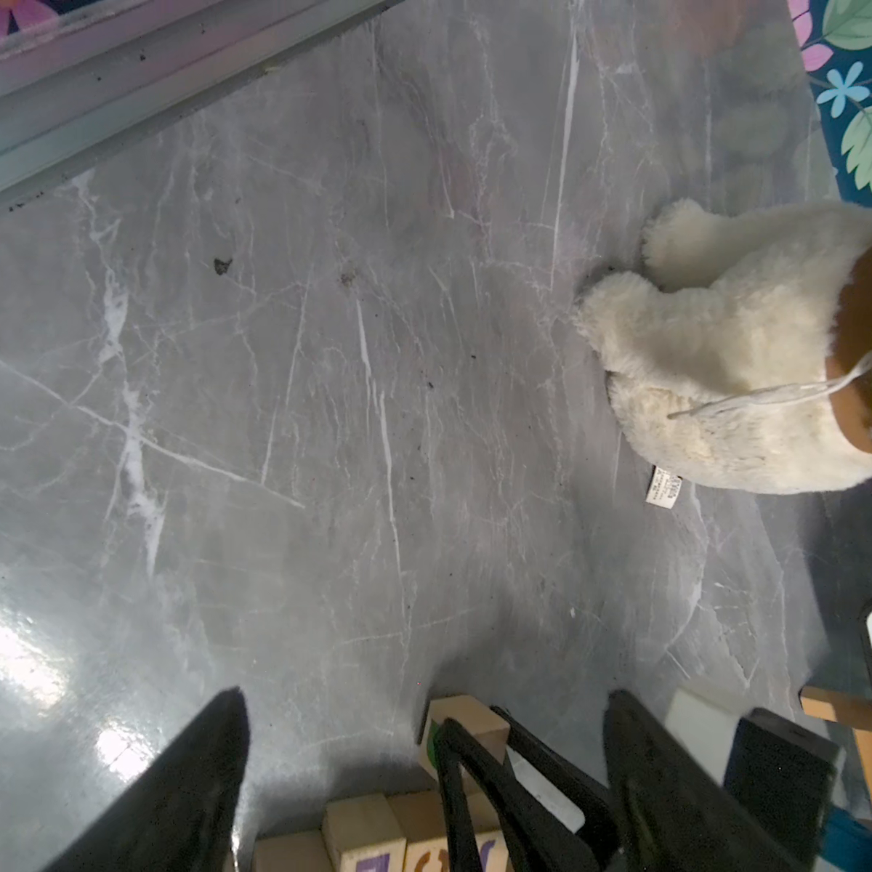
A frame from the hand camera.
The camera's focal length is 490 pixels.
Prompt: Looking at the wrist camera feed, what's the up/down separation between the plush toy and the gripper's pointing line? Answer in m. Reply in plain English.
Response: You need 0.033 m up.

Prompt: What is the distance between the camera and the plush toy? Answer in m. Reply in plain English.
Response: Close to 0.191 m.

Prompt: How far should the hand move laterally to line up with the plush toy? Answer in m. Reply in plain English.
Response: Maybe 0.154 m to the right.

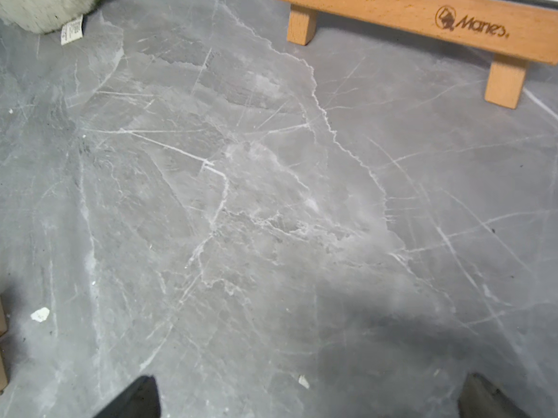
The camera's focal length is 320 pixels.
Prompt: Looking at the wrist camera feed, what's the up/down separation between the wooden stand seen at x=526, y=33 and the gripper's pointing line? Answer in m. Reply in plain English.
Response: You need 0.090 m up.

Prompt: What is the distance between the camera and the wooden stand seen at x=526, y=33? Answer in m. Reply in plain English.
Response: Close to 0.152 m.

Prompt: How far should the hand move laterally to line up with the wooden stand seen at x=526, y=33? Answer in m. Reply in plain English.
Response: Maybe 0.106 m to the right.

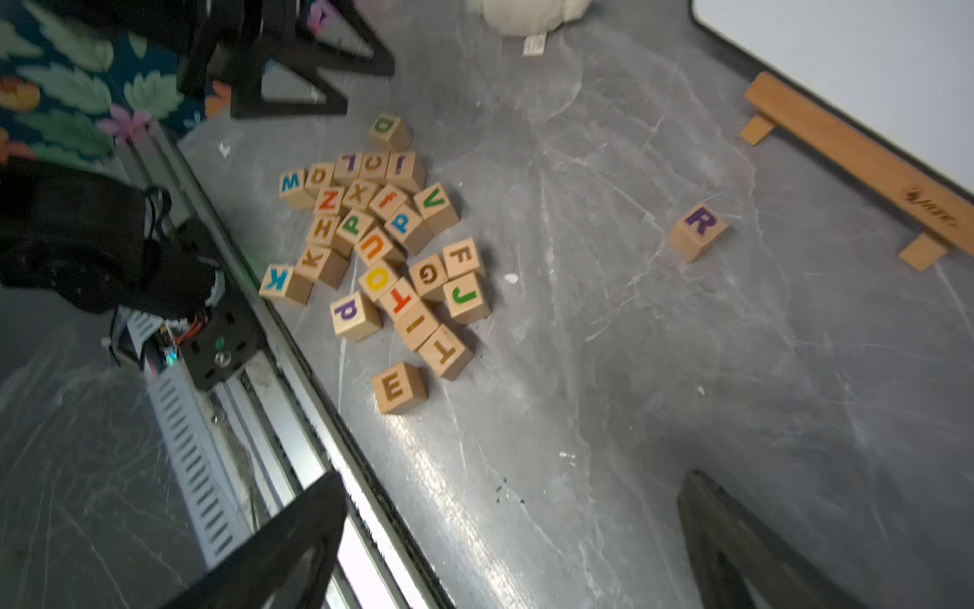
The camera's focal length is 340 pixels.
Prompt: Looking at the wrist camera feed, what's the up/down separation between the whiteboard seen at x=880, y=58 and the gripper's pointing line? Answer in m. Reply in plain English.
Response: You need 0.121 m up.

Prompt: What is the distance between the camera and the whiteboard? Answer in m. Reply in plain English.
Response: Close to 0.233 m.

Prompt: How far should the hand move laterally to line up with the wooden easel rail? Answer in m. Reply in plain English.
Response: Maybe 0.225 m to the right.

